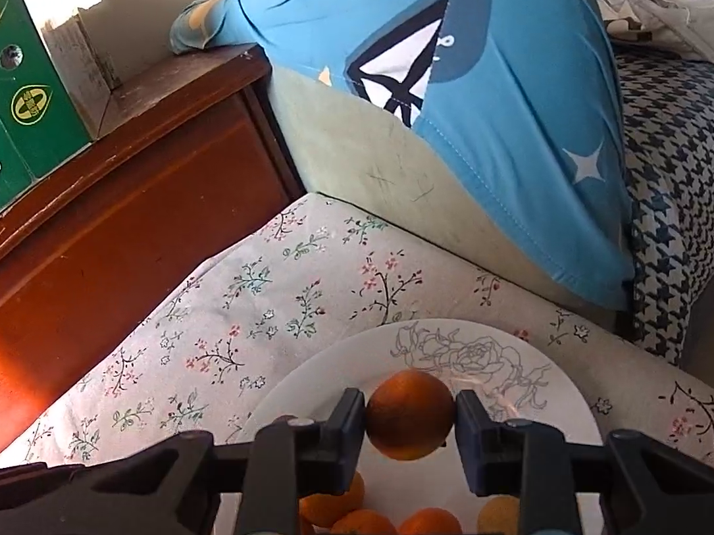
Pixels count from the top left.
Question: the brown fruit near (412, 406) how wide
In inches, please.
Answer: 1.0 in

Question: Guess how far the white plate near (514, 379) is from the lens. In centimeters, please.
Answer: 24.7 cm

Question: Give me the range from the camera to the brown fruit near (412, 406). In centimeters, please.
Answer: 13.5 cm

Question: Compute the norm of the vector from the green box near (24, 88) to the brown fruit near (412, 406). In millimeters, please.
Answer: 359 mm

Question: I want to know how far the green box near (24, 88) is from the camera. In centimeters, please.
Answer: 25.9 cm

